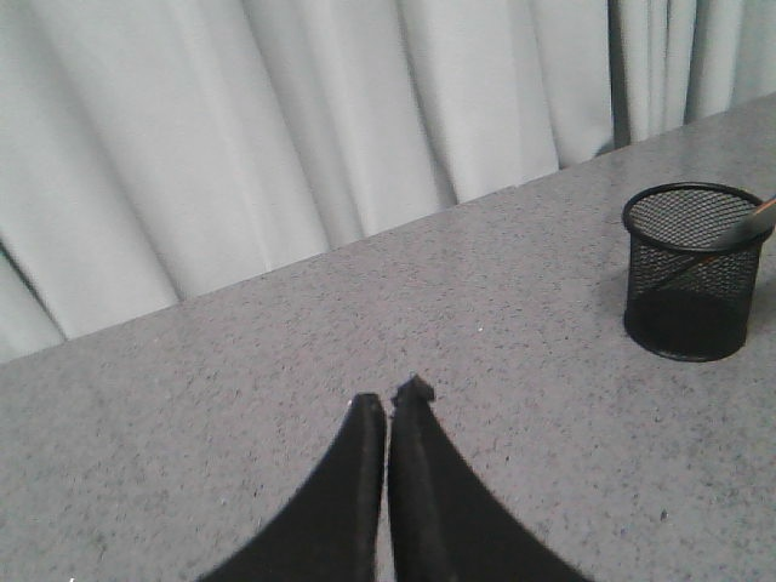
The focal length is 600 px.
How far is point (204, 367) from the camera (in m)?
0.494
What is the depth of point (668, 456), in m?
0.360
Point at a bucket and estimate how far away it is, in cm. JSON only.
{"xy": [692, 268], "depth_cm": 37.5}
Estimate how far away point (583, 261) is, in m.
0.535
